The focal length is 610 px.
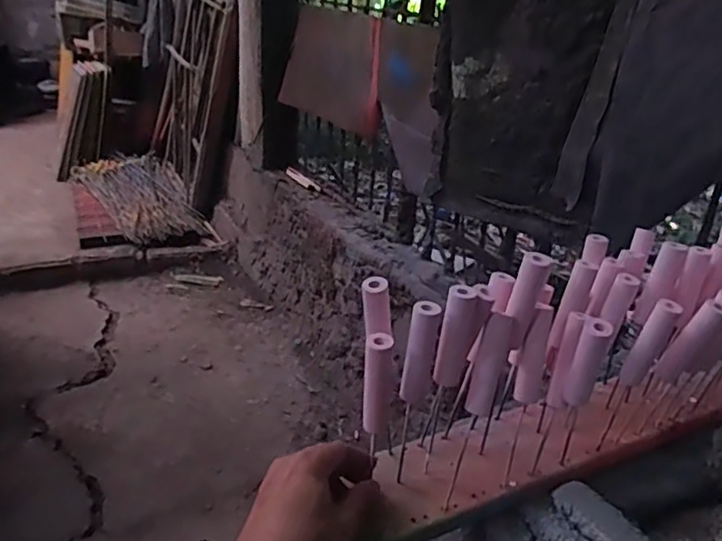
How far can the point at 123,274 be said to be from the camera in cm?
263.7

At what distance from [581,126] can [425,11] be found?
0.675 m

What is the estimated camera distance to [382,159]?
2.013 meters

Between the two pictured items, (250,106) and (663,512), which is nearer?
(663,512)

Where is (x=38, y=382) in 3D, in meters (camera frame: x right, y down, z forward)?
(-1.008, 0.351, 1.893)

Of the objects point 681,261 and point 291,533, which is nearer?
point 291,533

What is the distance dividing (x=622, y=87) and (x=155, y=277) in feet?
7.114

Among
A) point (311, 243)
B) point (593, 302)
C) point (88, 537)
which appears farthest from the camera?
point (311, 243)

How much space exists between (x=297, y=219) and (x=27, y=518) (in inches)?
52.72

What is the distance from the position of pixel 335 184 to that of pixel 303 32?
0.591 meters

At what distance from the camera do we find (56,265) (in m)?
2.608

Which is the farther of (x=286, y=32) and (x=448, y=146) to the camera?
(x=286, y=32)

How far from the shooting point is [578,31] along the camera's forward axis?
1132mm

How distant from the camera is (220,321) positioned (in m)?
2.381

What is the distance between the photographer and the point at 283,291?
96.46 inches

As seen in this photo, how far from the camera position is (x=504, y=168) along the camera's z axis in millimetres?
1378

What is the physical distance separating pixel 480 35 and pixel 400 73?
424 mm

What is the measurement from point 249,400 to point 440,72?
111.3 cm

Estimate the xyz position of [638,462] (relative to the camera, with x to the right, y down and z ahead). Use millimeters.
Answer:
(271, 188, 593)

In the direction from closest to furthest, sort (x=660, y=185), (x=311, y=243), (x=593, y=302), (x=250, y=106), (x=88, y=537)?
(x=593, y=302) → (x=660, y=185) → (x=88, y=537) → (x=311, y=243) → (x=250, y=106)

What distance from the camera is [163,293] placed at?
2556mm

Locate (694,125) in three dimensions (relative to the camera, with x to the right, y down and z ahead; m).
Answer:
(0.477, -0.208, 0.869)

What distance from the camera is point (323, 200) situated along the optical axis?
89.90 inches
